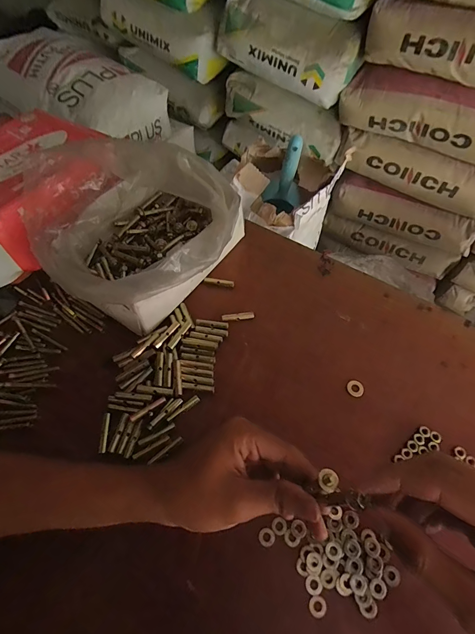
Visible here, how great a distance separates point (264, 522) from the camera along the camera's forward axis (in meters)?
0.284

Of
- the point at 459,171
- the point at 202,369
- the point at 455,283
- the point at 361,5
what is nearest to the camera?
the point at 202,369

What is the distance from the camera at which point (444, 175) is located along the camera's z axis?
2.611 feet

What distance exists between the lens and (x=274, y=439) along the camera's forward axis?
24.6cm

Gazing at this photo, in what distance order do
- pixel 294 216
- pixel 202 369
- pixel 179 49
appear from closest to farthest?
pixel 202 369 → pixel 294 216 → pixel 179 49

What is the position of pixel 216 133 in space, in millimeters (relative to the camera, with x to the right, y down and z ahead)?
(-67, -589, 1070)

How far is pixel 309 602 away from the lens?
0.852 feet

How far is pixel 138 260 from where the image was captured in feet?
1.266

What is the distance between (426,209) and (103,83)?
870 millimetres

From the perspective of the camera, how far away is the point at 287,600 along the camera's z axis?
0.264 meters

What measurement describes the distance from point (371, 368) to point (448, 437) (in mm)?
93

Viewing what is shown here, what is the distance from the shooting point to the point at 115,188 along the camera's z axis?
392mm

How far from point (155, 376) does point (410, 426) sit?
25.7 cm

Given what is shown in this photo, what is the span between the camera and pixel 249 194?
2.018ft

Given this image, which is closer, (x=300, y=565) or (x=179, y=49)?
(x=300, y=565)

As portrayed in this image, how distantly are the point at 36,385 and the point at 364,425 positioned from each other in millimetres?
327

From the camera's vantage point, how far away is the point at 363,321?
0.388m

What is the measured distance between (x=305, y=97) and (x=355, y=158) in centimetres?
19.7

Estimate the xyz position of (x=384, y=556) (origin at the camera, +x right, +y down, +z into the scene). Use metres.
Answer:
(0.122, 0.198, 0.275)

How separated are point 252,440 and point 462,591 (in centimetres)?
13.7

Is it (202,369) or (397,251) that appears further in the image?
(397,251)

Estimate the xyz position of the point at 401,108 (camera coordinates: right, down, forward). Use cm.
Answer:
(36.5, -46.5, 74.0)

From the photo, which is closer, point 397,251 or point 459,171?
point 459,171
